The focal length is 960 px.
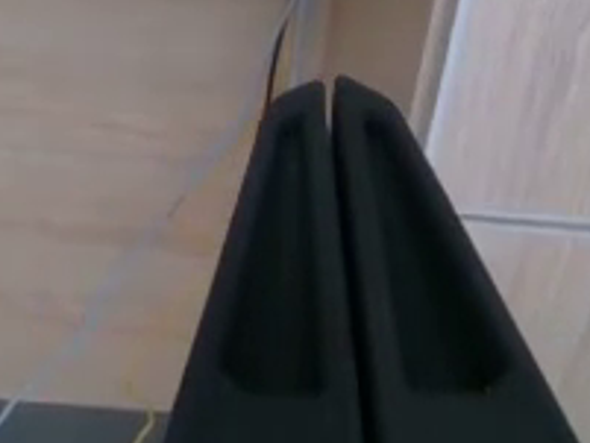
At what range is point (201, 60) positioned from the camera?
889 mm

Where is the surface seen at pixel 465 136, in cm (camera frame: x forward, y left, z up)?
(40.0, -6.8, 3.5)

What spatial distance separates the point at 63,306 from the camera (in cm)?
113.2

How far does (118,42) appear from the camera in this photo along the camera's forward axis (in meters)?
0.877

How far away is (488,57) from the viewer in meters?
0.372

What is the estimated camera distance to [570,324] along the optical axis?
48.2 centimetres

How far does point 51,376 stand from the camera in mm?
1224

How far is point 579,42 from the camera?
0.368 m

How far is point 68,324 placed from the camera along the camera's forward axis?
1.154 meters

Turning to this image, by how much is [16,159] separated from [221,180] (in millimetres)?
215

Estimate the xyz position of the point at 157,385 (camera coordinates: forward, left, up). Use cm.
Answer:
(123.2, 18.6, -21.0)

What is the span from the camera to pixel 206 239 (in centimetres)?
105.7

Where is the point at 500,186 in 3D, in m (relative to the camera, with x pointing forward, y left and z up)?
(0.420, -0.086, 0.015)
